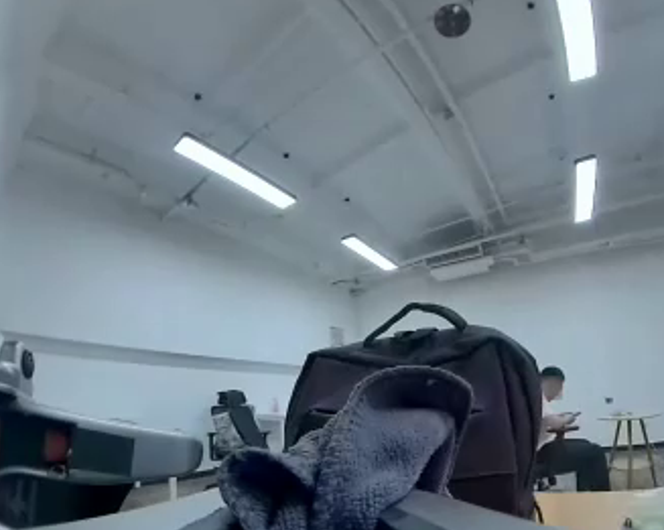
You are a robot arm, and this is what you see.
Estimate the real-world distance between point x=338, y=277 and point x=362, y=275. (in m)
Estimated: 0.467 m.
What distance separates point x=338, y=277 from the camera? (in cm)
The depth is 550.3 cm.
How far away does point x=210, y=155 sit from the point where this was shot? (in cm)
Looks like 235.5 cm.
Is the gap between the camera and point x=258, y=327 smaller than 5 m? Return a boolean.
true
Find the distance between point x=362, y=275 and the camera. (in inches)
Estimated at 221.8 in.
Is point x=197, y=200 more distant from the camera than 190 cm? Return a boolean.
true
